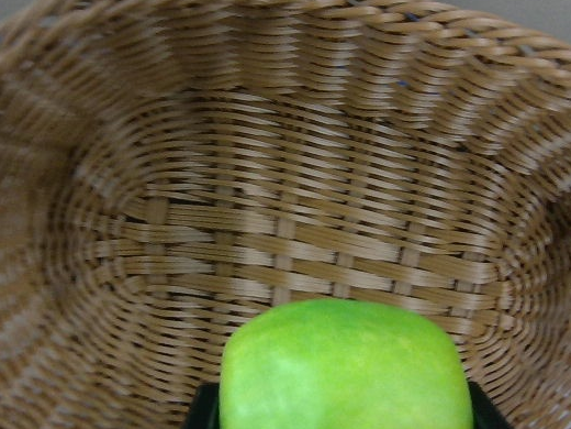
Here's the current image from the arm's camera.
Tell me the distance between the camera and the surface at (551, 217). In cm, please.
Answer: 26.5
Tell me the distance between the camera and the green apple at (346, 403). In cm, please.
Answer: 11.9
Tell me the distance between the camera and the surface at (310, 316). In cm, please.
Answer: 14.0
Tell me the distance between the camera and the surface at (477, 198). In cm, please.
Answer: 26.0
Tell me the distance between the camera and the surface at (80, 116). In cm, please.
Answer: 22.9
Tell me the distance between the camera and the surface at (190, 37). In cm, please.
Answer: 21.1
The surface at (365, 61) — depth in cm?
Answer: 21.8
Distance of the green apple at (346, 403) relative to the surface at (551, 217) in cm?
Answer: 19.8
